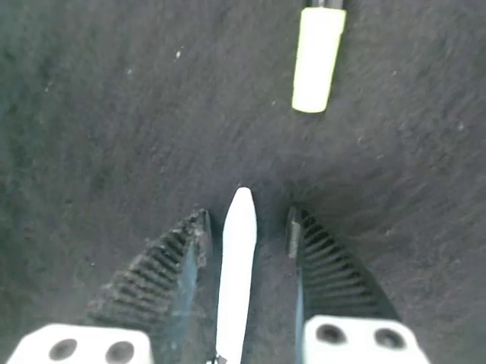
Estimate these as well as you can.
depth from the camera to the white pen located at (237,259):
12.1 cm
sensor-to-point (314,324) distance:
7.8 cm
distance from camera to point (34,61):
10.0 cm
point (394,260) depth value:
12.7 cm
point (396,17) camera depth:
9.2 cm
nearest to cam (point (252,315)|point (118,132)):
point (118,132)
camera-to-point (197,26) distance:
9.4 cm
